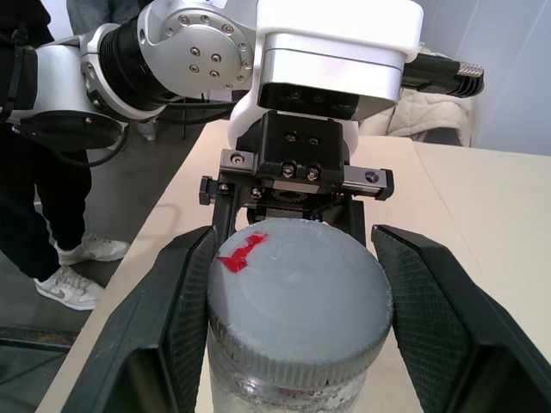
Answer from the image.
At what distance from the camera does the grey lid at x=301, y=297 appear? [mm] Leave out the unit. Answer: 81
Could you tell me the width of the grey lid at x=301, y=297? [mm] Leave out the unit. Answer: 44
